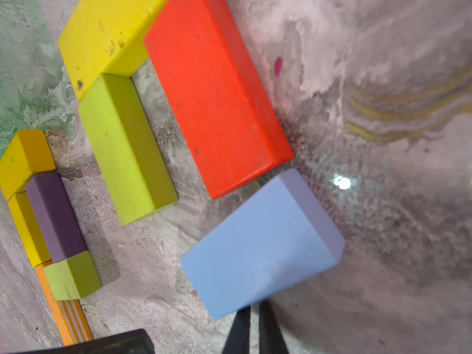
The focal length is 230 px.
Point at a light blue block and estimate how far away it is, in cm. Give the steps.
Pixel: (261, 244)
Endpoints: (233, 213), (285, 288)
Apparent size = sqrt((285 - 233)^2 + (288 - 213)^2) = 91 px
Actual size: about 2.8 cm
Distance from the camera = focal length * actual size / apparent size = 230 * 2.8 / 91 = 7.1 cm
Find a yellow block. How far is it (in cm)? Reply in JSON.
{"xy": [108, 37], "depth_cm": 9.0}
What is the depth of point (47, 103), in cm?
16.0
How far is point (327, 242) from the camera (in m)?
0.063
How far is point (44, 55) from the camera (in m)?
0.148
